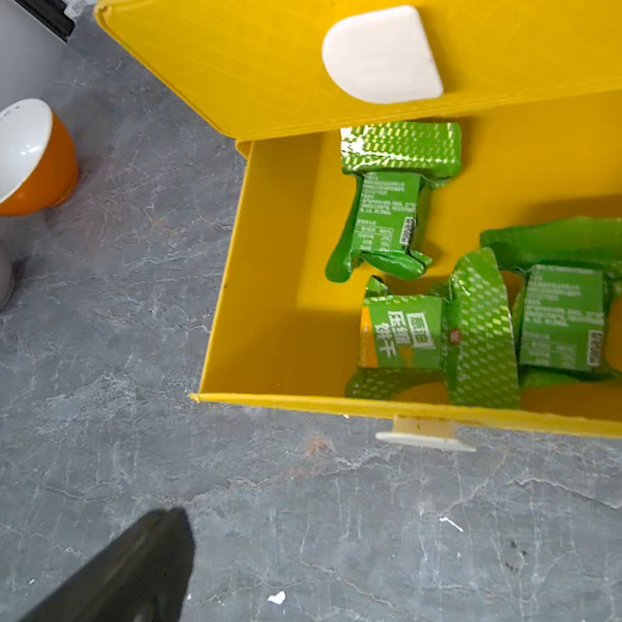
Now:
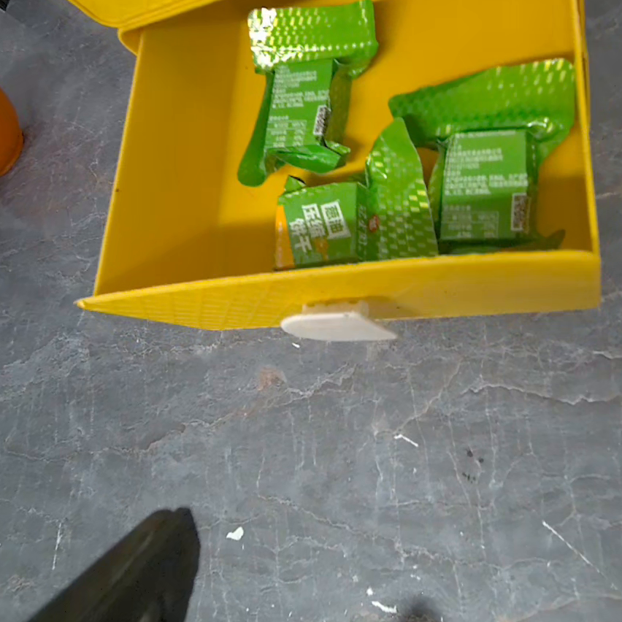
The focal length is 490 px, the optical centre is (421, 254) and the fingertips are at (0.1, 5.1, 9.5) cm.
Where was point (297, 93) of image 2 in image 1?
[385, 201]
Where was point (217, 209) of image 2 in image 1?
[296, 292]
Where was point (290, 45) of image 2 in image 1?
[377, 151]
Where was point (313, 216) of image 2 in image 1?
[399, 323]
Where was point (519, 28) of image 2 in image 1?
[595, 168]
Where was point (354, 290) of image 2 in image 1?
[456, 419]
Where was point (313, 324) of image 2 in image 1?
[409, 440]
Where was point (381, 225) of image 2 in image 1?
[463, 340]
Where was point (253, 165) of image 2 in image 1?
[340, 262]
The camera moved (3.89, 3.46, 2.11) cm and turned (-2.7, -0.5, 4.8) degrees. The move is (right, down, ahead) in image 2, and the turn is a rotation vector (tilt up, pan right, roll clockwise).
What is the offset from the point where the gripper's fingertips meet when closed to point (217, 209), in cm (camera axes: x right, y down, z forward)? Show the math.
Same point in image 1: (296, 292)
Lens distortion: small
Corrected for the turn = (296, 292) rotated by (2.7, 0.5, -4.8) degrees = (304, 279)
Shift in x = 304 - 217 = 87 px
Pixels from centre = 304 - 421 = -117 px
Depth = (focal length × move right - pixels from centre × move ahead) / shift = (490 × 3.89 - (-117) × 2.11) / 87 = (1906.1 - (-246.87)) / 87 = 2152.97 / 87 = 24.7 cm
Right of the camera ≈ -10.3 cm
Down from the camera ≈ -2.1 cm
From the fingertips = (right, down, depth) - fingertips = (-10.3, -2.1, 24.7) - (0.1, 5.1, 9.5) = (-10.4, -7.2, 15.2) cm
Would the fingertips close on that exact spot? no
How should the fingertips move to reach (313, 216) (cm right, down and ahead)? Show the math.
Same point in image 1: (399, 323)
Lens distortion: small
Corrected for the turn = (399, 323) rotated by (2.7, 0.5, -4.8) degrees = (408, 301)
Shift in x = 408 - 313 = 95 px
Pixels from centre = 408 - 421 = -13 px
Depth = (focal length × move right - pixels from centre × move ahead) / shift = (490 × 3.89 - (-13) × 2.11) / 95 = (1906.1 - (-27.43)) / 95 = 1933.53 / 95 = 20.4 cm
Right of the camera = (x - centre x) × depth / focal length = (313 - 421) × 20.4 / 490 = -4.5 cm
Down from the camera = (y - centre y) × depth / focal length = (216 - 254) × 20.4 / 490 = -1.6 cm
From the fingertips = (right, down, depth) - fingertips = (-4.5, -1.6, 20.4) - (0.1, 5.1, 9.5) = (-4.6, -6.7, 10.9) cm
Would the fingertips close on that exact spot? no
